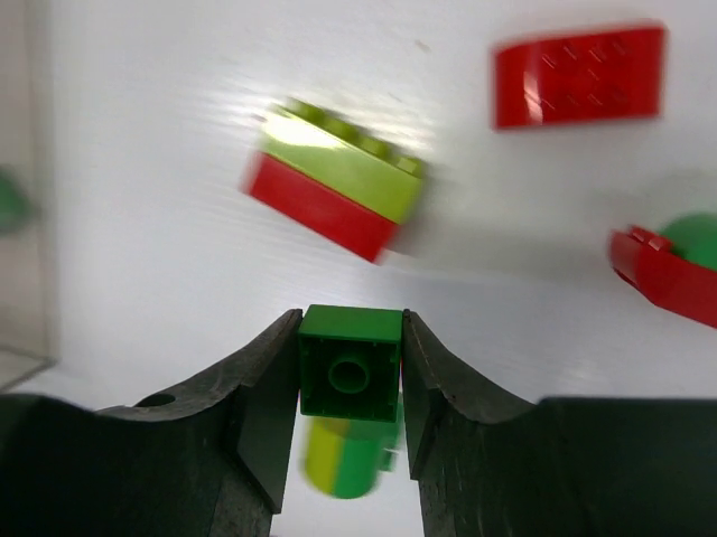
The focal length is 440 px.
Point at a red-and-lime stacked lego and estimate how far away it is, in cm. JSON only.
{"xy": [336, 190], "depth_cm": 17.0}
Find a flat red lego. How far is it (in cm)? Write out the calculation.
Pixel: (579, 75)
Opposite edges: (576, 31), (583, 122)
Apparent size = √((583 − 576)² + (122 − 31)²) = 91 px
Physical size ≈ 3.1 cm
Distance from the camera = focal length × physical size ÷ apparent size = 440 × 3.1 ÷ 91 = 15.0 cm
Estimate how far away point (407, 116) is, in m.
0.19
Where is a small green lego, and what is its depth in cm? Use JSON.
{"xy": [351, 375], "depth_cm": 13.4}
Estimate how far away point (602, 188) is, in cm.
18.1
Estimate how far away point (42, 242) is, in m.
0.24
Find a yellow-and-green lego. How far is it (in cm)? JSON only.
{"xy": [347, 459], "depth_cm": 18.8}
